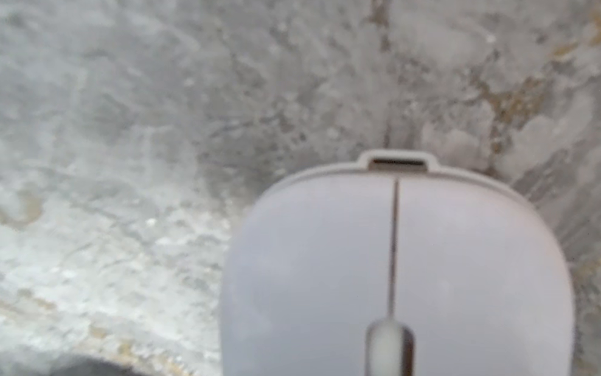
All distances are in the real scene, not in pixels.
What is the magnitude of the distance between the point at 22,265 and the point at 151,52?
0.06 meters

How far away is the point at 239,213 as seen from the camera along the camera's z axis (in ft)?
0.27

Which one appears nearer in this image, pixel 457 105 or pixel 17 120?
pixel 457 105

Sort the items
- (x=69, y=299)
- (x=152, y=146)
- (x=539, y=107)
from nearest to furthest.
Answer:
(x=539, y=107) < (x=152, y=146) < (x=69, y=299)

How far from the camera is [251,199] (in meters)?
0.08

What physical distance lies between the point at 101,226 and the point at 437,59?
7.2 centimetres

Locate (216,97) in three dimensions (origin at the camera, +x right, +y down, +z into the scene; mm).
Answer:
(-13, -14, 74)

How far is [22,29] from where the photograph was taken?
7.8 cm

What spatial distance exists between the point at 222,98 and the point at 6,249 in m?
0.06

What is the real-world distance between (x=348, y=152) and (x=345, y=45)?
17mm

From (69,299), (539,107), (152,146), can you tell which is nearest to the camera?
(539,107)

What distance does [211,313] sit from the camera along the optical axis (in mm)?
96

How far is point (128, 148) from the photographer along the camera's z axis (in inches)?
3.26

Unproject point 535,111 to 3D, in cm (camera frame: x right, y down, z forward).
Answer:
(3.9, -1.2, 6.2)

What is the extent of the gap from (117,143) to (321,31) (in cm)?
4.2

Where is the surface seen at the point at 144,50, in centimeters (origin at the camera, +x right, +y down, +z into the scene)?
(-2.4, -2.1, 7.4)

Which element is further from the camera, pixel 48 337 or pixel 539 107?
pixel 48 337

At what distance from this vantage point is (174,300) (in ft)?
0.32

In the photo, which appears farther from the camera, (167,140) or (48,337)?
(48,337)

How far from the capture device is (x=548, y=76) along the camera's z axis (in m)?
0.06

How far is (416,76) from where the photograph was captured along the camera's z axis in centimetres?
6.4

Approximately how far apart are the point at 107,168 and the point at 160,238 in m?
0.01

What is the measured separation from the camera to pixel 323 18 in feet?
0.21
